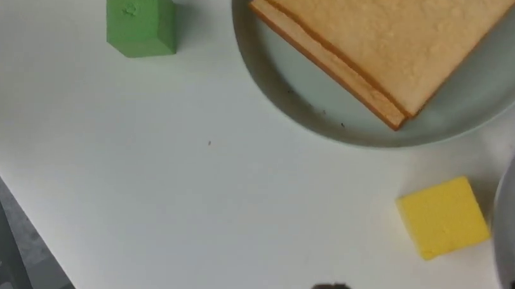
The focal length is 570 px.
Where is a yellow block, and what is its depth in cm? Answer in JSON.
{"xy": [442, 214], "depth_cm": 30.0}
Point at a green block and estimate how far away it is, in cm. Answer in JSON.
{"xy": [140, 3], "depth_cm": 35.4}
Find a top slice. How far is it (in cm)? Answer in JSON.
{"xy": [399, 8], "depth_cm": 30.2}
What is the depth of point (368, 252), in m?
0.342
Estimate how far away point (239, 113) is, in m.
0.368
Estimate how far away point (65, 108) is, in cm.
40.2
